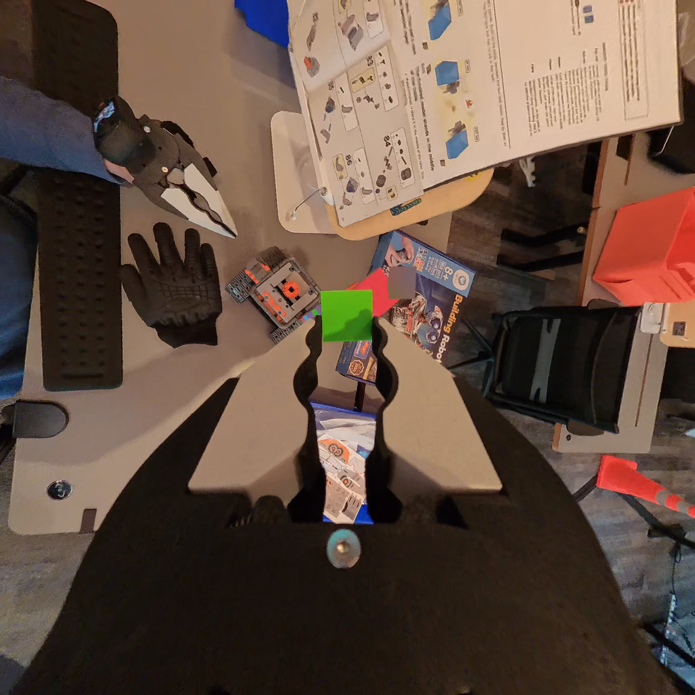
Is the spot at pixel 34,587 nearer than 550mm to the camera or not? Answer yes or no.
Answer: no
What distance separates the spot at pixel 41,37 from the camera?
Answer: ~430mm
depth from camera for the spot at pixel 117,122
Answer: ~290mm
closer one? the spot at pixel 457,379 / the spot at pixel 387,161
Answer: the spot at pixel 457,379
